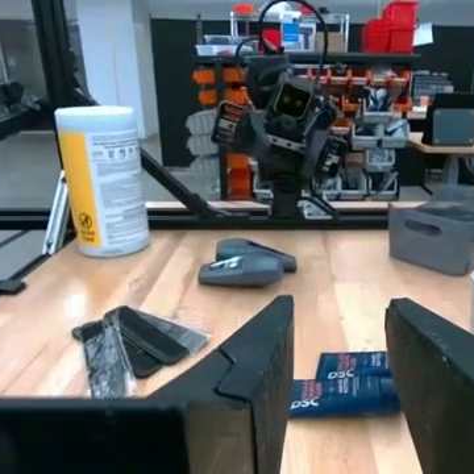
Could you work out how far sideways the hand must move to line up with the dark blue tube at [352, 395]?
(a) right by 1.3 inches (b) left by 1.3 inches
a
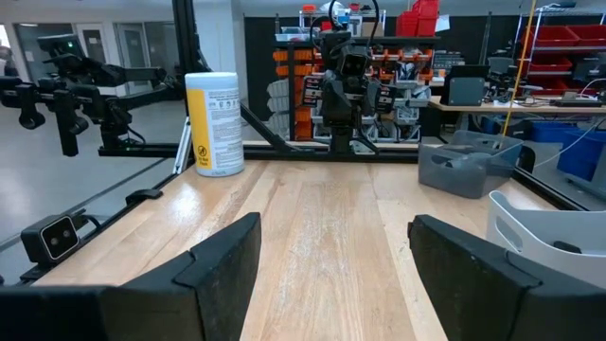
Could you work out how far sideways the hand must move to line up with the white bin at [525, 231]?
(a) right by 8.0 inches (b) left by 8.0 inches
a
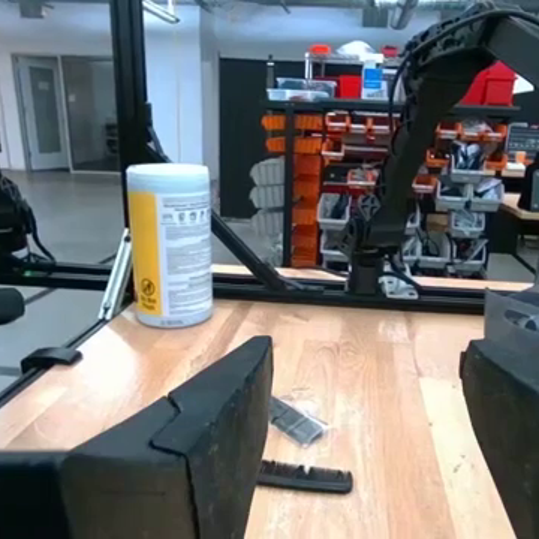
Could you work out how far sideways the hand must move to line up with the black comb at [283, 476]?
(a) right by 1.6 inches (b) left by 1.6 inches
b
